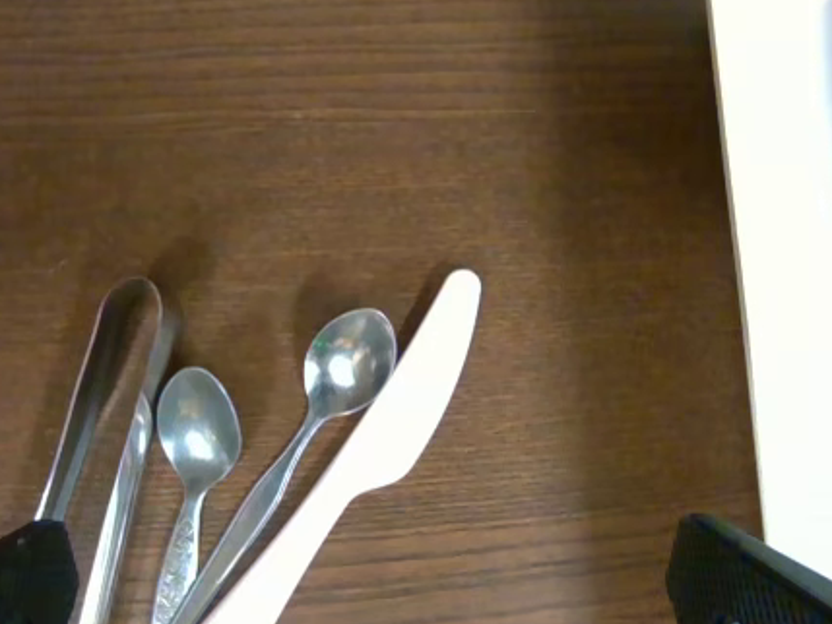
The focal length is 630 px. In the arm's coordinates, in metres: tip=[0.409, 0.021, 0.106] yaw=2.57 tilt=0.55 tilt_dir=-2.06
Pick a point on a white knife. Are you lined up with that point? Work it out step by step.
White knife: at (381, 452)
Spot straight below the gripper: (388, 464)
Error right in the image ~ -0.003 m
Error up in the image ~ 0.004 m
Image right, in the arm's axes = (cos(yaw), sin(yaw)) = (cos(2.57), sin(2.57)) = (-0.841, 0.541)
Image up, in the arm's axes = (-sin(yaw), cos(yaw)) = (-0.541, -0.841)
Move = error right * image right + error up * image up = -0.003 * (-0.841, 0.541) + 0.004 * (-0.541, -0.841) = (0.000, -0.005) m
Goal = tip + move = (0.409, 0.021) + (0.000, -0.005) = (0.409, 0.016) m
Distance to move = sqrt(0.000**2 + (-0.005)**2) = 0.005 m
Lined up (within 0.02 m)? 0.005 < 0.02, so yes
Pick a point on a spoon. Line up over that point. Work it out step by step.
Spoon: at (194, 421)
Spot straight below the gripper: (388, 464)
Error right in the image ~ -0.061 m
Error up in the image ~ 0.015 m
Image right, in the arm's axes = (cos(yaw), sin(yaw)) = (cos(2.57), sin(2.57)) = (-0.841, 0.541)
Image up, in the arm's axes = (-sin(yaw), cos(yaw)) = (-0.541, -0.841)
Move = error right * image right + error up * image up = -0.061 * (-0.841, 0.541) + 0.015 * (-0.541, -0.841) = (0.043, -0.046) m
Goal = tip + move = (0.409, 0.021) + (0.043, -0.046) = (0.452, -0.025) m
Distance to move = sqrt(0.043**2 + (-0.046)**2) = 0.063 m
Already lined up (within 0.02 m)? 0.063 >= 0.02, so no
